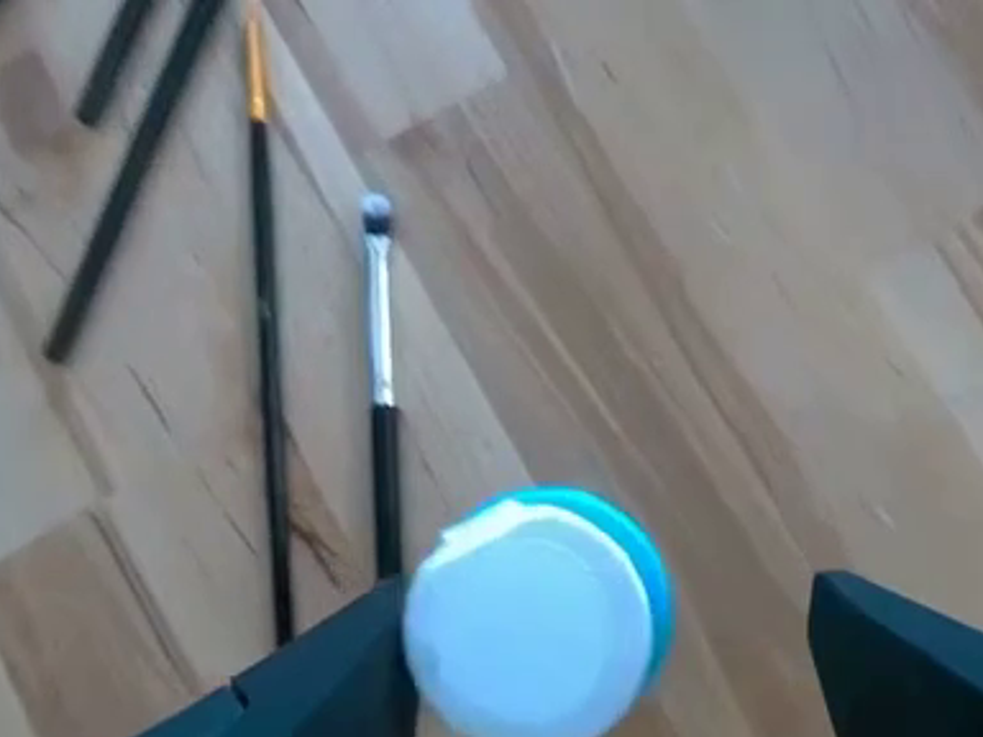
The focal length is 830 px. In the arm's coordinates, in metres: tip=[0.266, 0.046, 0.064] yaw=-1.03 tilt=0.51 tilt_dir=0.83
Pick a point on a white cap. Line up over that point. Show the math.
White cap: at (538, 623)
Going straight down, the gripper lands at: (634, 600)
Error right in the image ~ -0.009 m
Error up in the image ~ -0.002 m
Image right, in the arm's axes = (cos(yaw), sin(yaw)) = (cos(-1.03), sin(-1.03)) = (0.515, -0.857)
Image up, in the arm's axes = (-sin(yaw), cos(yaw)) = (0.857, 0.515)
Move = error right * image right + error up * image up = -0.009 * (0.515, -0.857) + (-0.002) * (0.857, 0.515) = (-0.006, 0.007) m
Target = tip + move = (0.266, 0.046) + (-0.006, 0.007) = (0.260, 0.053) m
Distance to move = sqrt((-0.006)**2 + 0.007**2) = 0.009 m
Lined up before the move (within 0.02 m)? 0.009 < 0.02, so yes
